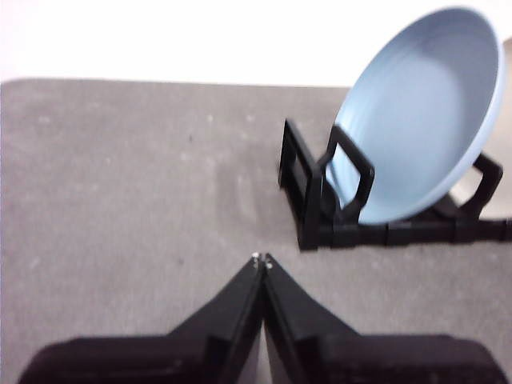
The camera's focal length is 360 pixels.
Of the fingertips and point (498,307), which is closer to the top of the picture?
The fingertips
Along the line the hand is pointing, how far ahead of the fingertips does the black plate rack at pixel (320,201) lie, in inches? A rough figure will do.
7 in
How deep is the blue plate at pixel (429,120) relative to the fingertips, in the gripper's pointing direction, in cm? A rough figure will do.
21 cm
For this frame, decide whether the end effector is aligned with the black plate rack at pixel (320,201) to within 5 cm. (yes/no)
No
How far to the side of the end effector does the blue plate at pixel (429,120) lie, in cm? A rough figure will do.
Right 15 cm
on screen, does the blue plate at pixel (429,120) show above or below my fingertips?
Above
